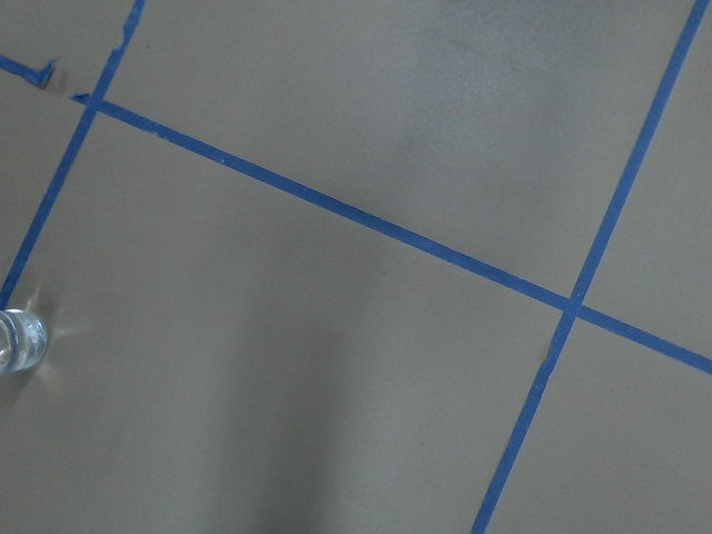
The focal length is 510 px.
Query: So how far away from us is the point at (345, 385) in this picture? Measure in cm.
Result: approximately 38.9 cm
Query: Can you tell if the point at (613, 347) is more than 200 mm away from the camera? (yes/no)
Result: yes
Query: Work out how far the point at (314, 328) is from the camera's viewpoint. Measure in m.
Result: approximately 0.391 m
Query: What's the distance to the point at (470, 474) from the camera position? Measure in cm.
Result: approximately 38.4 cm
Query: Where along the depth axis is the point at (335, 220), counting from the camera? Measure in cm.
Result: approximately 39.5 cm
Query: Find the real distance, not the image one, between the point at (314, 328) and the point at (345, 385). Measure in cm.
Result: approximately 4.9 cm
